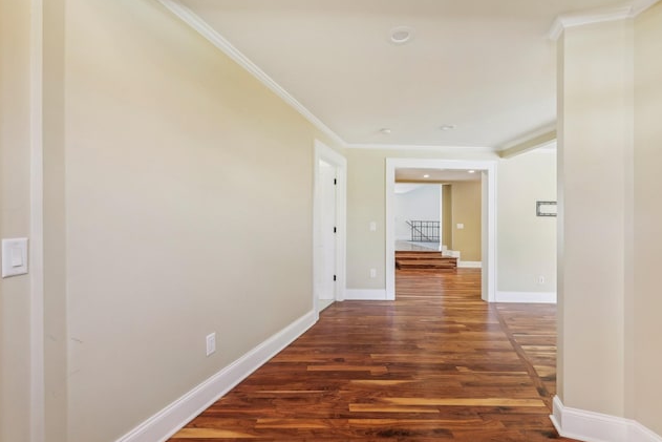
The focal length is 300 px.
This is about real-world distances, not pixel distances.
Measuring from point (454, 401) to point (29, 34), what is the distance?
9.03 ft

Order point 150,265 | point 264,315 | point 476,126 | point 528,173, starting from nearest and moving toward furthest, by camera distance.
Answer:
point 150,265 → point 264,315 → point 476,126 → point 528,173

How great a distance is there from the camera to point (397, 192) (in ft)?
47.8

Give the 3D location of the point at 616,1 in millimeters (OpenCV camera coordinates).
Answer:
(1420, -1091, 1474)

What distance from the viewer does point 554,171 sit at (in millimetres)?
4439

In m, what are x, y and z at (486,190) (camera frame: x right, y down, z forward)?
(2.35, -0.46, 4.49)

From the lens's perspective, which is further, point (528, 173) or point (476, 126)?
point (528, 173)

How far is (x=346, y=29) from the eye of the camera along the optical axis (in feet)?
5.64

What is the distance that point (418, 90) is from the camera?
251 cm

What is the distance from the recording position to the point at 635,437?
149 centimetres

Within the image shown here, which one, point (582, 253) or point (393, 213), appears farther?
point (393, 213)

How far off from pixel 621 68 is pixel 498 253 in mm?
3303

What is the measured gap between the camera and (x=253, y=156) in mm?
2304

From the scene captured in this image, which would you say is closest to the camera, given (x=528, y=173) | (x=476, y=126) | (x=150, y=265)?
(x=150, y=265)

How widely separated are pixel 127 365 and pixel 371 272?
3.51m

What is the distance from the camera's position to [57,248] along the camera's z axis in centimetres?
110

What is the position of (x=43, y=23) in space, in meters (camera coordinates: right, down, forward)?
(-1.01, -0.69, 1.04)

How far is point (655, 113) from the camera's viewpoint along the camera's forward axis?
1.45 m

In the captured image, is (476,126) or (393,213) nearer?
(476,126)

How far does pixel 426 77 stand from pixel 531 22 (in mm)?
730

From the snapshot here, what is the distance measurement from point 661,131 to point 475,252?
7.20 m

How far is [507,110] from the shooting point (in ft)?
9.65

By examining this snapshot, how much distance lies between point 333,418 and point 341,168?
3.24 meters
